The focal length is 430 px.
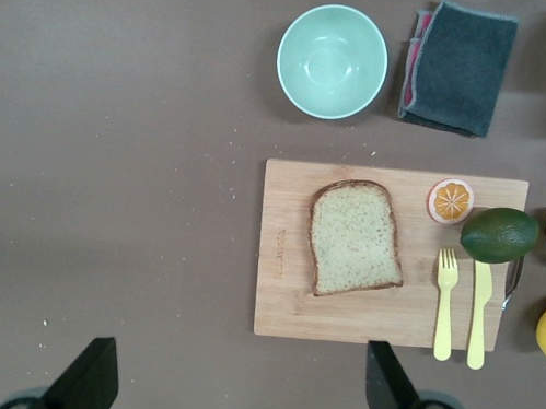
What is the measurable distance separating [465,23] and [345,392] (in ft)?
1.67

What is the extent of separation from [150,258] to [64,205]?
0.13 m

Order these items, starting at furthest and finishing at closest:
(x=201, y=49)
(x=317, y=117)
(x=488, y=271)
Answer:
1. (x=488, y=271)
2. (x=201, y=49)
3. (x=317, y=117)

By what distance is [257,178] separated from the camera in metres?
0.54

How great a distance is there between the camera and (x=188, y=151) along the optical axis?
1.753 ft

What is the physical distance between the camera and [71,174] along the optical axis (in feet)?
1.78

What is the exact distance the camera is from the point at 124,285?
57.7 cm

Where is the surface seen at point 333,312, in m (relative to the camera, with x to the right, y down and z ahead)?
(0.080, 0.144, 0.567)

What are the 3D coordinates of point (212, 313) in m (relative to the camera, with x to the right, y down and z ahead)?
(-0.083, 0.149, 0.584)

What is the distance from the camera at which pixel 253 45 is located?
504 millimetres

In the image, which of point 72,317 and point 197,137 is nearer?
point 197,137

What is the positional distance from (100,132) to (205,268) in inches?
8.68

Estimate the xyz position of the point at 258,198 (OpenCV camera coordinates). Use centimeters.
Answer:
(-1.8, -0.8, 54.7)

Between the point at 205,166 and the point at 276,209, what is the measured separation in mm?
105

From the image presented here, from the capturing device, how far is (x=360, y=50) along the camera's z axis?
47.5 centimetres

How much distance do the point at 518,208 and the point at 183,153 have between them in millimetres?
427

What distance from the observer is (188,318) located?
1.923ft

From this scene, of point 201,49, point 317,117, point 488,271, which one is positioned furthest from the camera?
point 488,271

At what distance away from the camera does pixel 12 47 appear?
50.9 cm

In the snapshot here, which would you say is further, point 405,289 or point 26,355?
point 26,355

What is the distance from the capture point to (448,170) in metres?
0.53

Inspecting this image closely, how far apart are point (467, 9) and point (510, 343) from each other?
445mm

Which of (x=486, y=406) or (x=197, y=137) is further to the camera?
(x=486, y=406)
